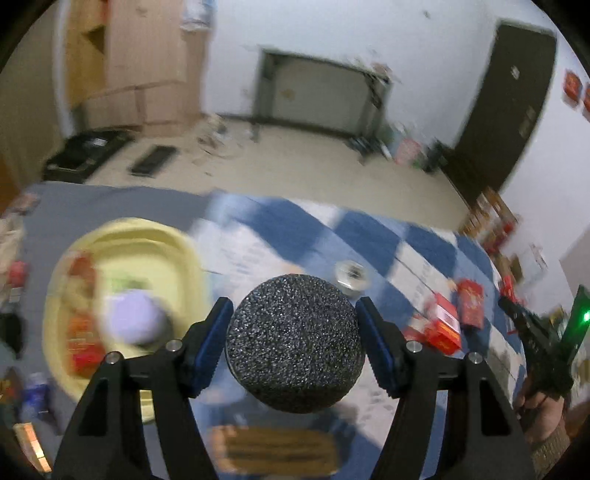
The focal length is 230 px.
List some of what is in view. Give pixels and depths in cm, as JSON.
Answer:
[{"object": "black-legged desk", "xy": [325, 92], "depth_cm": 154.2}]

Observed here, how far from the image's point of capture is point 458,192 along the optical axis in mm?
1689

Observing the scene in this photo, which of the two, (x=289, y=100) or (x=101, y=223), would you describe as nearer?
(x=101, y=223)

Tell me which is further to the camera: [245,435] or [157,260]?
[157,260]

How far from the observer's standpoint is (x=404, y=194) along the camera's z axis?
144.0cm

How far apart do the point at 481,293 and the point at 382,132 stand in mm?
1861

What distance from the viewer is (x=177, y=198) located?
372mm

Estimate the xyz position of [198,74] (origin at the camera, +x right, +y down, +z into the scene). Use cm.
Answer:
(-72.7, -131.9, 129.5)

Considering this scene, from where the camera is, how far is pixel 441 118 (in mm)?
1540

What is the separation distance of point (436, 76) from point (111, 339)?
2.38 m

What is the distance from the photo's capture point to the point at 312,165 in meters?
1.42

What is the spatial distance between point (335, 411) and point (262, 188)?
109.5cm

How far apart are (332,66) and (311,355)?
6.341 ft

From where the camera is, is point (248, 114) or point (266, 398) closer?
point (266, 398)

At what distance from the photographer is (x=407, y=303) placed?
12.07 inches

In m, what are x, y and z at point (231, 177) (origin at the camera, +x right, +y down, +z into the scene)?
(-0.336, -0.367, 1.189)

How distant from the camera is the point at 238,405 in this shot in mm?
201

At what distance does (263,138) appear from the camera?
156.2 cm
